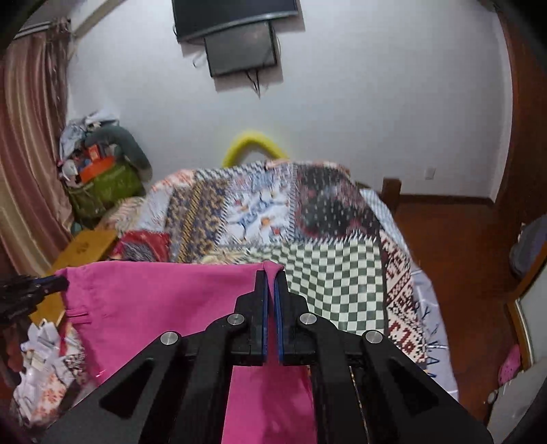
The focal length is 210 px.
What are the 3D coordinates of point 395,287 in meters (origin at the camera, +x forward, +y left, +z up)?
(0.294, -0.212, -0.101)

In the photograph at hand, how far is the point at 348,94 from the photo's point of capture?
98.7 centimetres

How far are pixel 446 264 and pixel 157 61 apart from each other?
2211 millimetres

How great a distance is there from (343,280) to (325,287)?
1.24 inches

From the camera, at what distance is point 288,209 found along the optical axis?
18.45 inches

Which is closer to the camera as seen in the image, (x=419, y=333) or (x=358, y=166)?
(x=419, y=333)

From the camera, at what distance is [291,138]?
1.23 meters

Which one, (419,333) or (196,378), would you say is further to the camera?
(419,333)

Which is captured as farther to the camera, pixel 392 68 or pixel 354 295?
pixel 392 68

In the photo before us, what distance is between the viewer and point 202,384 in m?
0.05

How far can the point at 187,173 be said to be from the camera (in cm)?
67.5

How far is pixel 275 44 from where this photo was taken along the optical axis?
2.744 ft

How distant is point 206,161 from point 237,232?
3.603ft

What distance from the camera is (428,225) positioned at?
1.14 m

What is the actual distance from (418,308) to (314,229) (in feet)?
0.85

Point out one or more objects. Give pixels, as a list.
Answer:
- pink pants [164,307]

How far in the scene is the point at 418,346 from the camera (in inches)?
8.50

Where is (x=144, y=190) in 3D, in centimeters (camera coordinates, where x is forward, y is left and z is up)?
(160.0, 106.9, 31.5)
